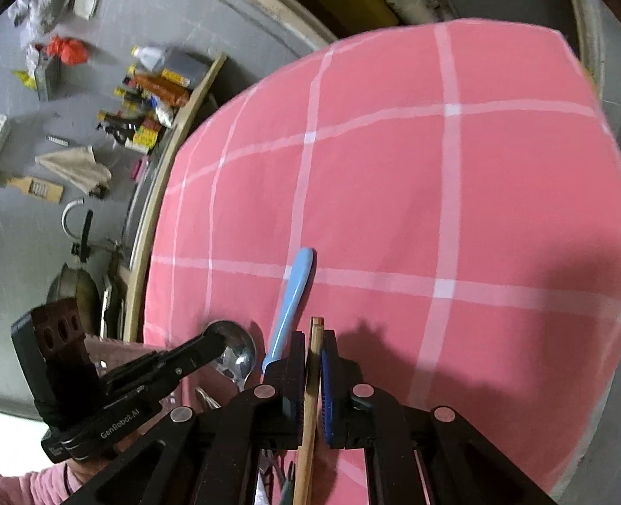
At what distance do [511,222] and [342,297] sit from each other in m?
0.090

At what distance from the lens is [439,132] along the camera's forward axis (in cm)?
11.5

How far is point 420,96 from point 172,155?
567 millimetres

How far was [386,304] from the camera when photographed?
118 millimetres

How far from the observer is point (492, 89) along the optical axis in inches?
3.83

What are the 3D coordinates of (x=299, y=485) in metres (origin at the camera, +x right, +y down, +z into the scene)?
(-0.005, 0.114, 0.095)

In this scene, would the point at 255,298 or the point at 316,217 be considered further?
the point at 255,298

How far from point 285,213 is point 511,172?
5.44 inches

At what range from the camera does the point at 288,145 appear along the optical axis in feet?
0.616

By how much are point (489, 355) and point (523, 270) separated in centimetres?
3.6

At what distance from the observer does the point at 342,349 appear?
0.128 metres

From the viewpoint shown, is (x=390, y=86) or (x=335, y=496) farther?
(x=390, y=86)

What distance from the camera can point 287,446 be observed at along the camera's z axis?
0.063m

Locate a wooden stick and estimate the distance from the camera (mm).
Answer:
(314,369), 104 mm

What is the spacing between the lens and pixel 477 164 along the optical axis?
10.0 cm

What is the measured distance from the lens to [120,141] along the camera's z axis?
0.732m

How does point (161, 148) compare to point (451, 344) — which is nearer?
point (451, 344)

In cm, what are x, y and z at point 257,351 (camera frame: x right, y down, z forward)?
(-3.6, 6.6, 17.0)
